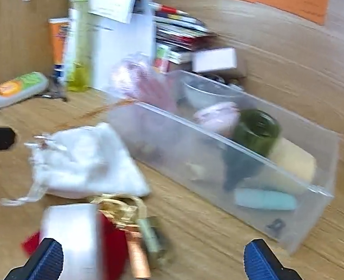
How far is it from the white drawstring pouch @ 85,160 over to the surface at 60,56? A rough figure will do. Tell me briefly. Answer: The distance is about 358 mm.
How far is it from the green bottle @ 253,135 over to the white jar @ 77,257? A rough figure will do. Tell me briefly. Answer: The distance is about 158 mm.
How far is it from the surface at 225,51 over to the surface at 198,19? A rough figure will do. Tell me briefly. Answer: The distance is about 118 mm.
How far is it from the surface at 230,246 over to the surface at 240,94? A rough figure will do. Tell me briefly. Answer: The distance is about 218 mm.
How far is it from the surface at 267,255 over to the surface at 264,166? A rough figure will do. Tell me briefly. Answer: The distance is about 119 mm.
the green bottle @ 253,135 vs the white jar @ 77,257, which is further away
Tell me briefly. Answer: The green bottle is more distant.
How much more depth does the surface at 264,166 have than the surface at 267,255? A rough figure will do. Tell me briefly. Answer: Close to 110 mm.
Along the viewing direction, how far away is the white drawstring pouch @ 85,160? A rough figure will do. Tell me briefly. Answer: Depth: 222 mm.
